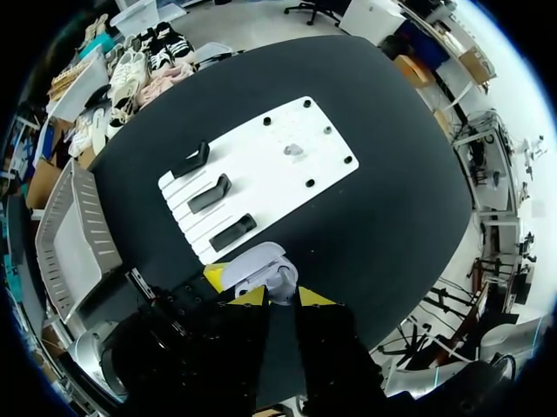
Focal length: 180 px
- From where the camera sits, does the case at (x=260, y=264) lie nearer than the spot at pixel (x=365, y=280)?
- yes
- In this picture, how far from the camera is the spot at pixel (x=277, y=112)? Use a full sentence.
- Relative to the camera, the spot at pixel (x=277, y=112) sits at a depth of 27 centimeters.
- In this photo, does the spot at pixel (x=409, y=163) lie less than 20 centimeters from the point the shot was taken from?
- no
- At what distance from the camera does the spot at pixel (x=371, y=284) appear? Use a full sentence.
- In this image, the depth of the spot at pixel (x=371, y=284) is roughly 30 centimeters.
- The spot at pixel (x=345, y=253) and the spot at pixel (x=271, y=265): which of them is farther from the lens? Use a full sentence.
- Of the pair the spot at pixel (x=345, y=253) and the spot at pixel (x=271, y=265), the one farther out is the spot at pixel (x=345, y=253).
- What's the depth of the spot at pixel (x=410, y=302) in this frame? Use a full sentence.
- The spot at pixel (x=410, y=302) has a depth from the camera of 31 centimeters.
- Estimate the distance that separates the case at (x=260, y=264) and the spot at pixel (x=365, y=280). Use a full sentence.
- Taking depth into account, the case at (x=260, y=264) and the spot at pixel (x=365, y=280) are 26 centimeters apart.
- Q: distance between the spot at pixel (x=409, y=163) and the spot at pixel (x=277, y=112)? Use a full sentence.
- The distance of the spot at pixel (x=409, y=163) from the spot at pixel (x=277, y=112) is about 29 centimeters.
